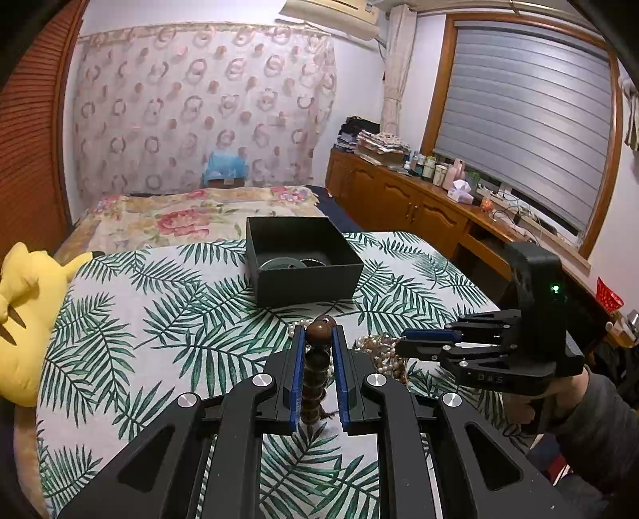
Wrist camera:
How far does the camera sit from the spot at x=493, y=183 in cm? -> About 135.7 cm.
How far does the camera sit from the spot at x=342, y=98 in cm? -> About 189.0 cm.
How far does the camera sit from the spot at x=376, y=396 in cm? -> About 7.2 cm.
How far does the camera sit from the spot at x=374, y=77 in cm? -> About 183.1 cm.
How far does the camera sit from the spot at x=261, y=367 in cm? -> About 22.1 cm.
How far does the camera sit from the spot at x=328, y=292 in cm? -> About 30.4 cm.
